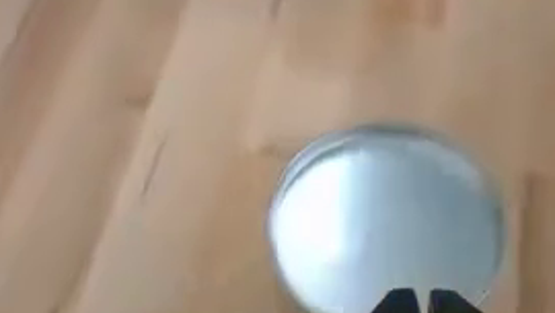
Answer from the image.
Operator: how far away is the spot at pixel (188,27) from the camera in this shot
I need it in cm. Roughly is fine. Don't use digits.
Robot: Thirty-five centimetres
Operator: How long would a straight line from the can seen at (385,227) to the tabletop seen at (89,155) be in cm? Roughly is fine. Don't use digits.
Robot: Seventeen centimetres
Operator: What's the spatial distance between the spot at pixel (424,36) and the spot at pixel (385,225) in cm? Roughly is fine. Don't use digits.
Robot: Nineteen centimetres
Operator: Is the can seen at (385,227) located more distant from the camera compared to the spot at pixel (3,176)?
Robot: No
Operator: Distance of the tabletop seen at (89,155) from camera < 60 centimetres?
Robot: Yes
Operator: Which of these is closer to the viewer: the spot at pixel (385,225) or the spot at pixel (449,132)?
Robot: The spot at pixel (385,225)
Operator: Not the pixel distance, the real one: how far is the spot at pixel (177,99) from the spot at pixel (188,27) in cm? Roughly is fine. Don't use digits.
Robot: Five centimetres
